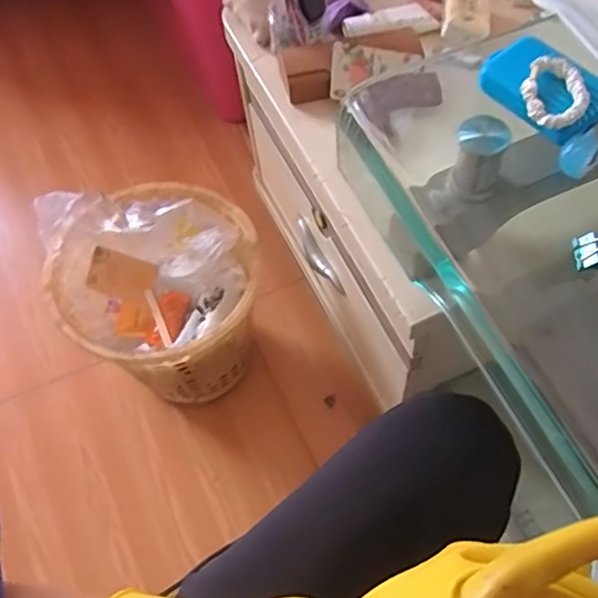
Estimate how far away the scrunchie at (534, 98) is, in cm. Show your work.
Endpoints: (554, 57), (554, 129)
Actual span ≈ 5.5 cm
Span in the image = 129 − 57 = 72 px
Focal length ≈ 610 px
Depth = focal length × actual span / span in the image = 610 × 5.5 / 72 = 46.6 cm
